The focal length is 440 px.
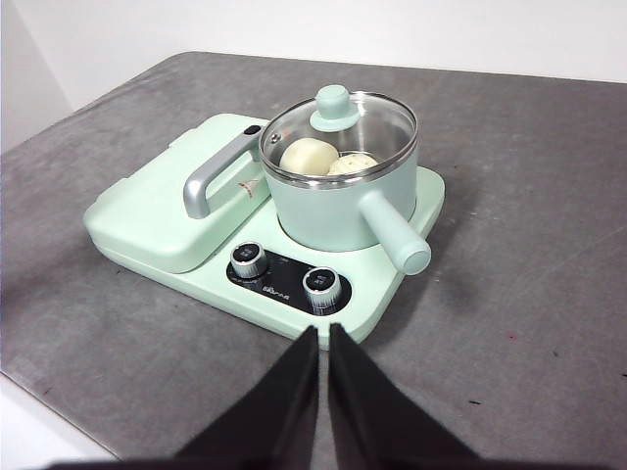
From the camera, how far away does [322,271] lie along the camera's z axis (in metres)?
0.396

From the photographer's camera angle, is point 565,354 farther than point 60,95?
No

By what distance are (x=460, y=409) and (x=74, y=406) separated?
13.79 inches

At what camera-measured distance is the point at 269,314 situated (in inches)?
15.51

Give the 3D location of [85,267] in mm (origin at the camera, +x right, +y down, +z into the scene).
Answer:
(-298, 43, 562)

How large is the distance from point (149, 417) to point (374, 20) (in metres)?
0.751

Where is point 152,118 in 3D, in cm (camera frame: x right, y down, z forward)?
(-32.5, -22.1, 85.2)

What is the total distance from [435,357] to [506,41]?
585 millimetres

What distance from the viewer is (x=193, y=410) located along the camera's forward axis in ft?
1.300

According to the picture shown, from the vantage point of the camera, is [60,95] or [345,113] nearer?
[345,113]

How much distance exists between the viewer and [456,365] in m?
0.389

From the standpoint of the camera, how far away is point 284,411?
79 millimetres

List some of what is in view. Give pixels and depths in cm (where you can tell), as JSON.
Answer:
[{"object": "pleated bun", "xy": [354, 164]}, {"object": "steamer", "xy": [337, 211], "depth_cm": 39.9}, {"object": "dark grey table", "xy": [550, 255], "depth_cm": 46.3}, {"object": "smooth bun", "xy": [306, 156], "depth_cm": 44.5}]

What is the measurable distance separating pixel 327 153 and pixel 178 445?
0.302 m

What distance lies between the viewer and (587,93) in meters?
0.679

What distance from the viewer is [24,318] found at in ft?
1.680

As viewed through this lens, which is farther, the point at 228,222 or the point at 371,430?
the point at 228,222

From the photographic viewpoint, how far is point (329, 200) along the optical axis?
15.39 inches
